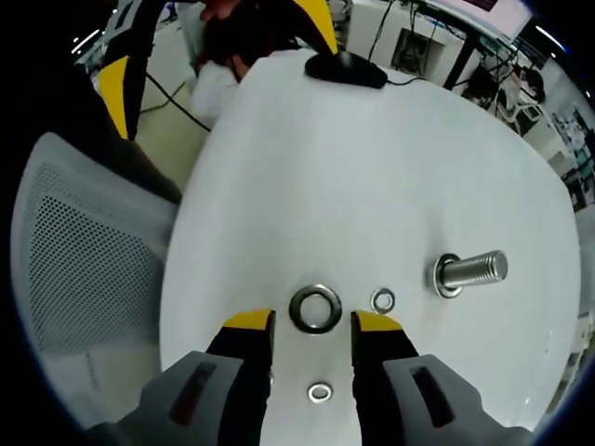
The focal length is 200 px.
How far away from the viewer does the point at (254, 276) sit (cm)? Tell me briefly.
The point at (254, 276) has a depth from the camera of 13.6 centimeters.
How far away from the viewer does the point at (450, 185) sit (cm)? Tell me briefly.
The point at (450, 185) has a depth from the camera of 15.9 centimeters.
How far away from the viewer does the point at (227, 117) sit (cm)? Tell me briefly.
The point at (227, 117) has a depth from the camera of 18.7 centimeters.
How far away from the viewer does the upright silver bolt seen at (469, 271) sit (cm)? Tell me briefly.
The upright silver bolt seen at (469, 271) has a depth from the camera of 8.8 centimeters.
